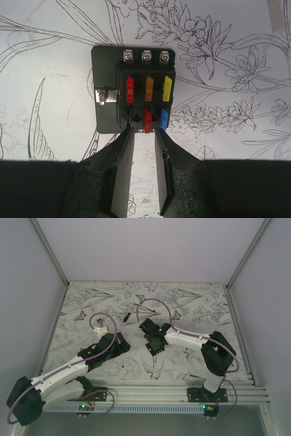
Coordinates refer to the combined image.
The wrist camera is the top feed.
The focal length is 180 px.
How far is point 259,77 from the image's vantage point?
0.598 ft

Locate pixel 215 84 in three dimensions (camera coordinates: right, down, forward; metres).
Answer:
(0.069, -0.026, 0.180)

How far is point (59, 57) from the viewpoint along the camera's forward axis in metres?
0.147

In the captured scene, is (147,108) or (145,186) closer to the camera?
(147,108)

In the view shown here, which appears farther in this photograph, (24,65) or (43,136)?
(43,136)

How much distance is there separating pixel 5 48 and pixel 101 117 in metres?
0.093

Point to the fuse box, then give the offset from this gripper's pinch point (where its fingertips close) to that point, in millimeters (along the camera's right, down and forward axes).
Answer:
(131, 95), offset (-6, -30, -5)

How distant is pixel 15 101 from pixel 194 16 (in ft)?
0.568

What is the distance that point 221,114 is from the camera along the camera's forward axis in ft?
0.652

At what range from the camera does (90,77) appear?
0.520 feet

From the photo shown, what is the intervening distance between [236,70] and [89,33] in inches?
5.52

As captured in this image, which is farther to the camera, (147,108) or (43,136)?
(43,136)

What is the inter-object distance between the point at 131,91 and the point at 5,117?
4.87 inches

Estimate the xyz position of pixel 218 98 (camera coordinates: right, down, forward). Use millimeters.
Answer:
(75, -12, 188)

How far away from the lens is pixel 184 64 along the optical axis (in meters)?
0.165

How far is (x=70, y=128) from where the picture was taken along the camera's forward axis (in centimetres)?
18.0

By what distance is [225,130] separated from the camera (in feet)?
0.692

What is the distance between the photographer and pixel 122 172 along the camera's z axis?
0.078m
